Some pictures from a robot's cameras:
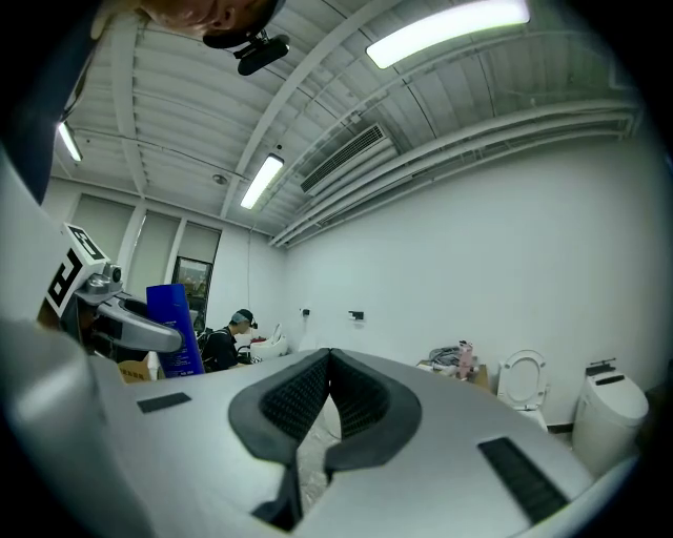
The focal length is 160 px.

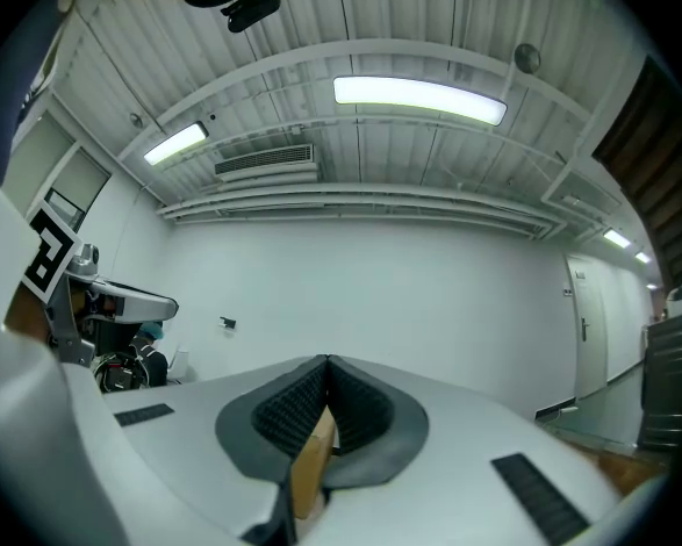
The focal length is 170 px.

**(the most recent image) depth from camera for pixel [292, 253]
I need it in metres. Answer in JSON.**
{"value_m": 1.98}

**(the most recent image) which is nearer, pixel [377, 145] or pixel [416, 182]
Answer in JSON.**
{"value": "pixel [377, 145]"}

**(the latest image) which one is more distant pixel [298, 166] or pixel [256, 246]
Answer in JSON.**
{"value": "pixel [256, 246]"}

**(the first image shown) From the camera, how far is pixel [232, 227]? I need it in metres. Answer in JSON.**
{"value_m": 3.02}

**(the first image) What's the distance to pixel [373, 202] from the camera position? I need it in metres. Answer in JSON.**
{"value_m": 2.02}

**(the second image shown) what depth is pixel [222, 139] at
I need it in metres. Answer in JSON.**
{"value_m": 1.23}

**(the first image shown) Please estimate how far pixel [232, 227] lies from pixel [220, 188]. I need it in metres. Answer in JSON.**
{"value_m": 1.03}

